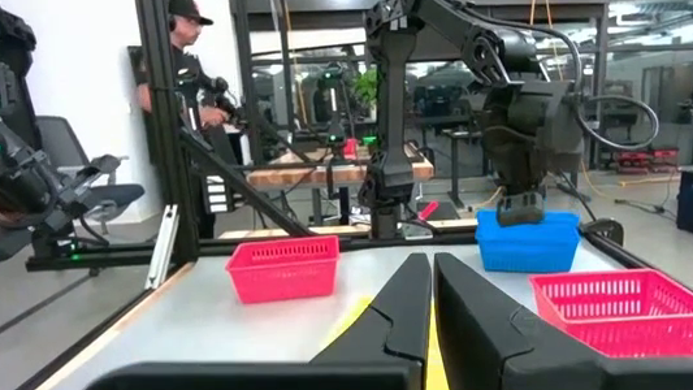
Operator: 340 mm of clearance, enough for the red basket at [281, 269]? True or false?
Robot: true
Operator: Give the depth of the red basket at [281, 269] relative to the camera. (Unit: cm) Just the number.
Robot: 56.7
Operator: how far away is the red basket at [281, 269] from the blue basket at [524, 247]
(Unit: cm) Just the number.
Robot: 34.2
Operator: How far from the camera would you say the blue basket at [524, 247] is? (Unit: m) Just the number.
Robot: 0.612
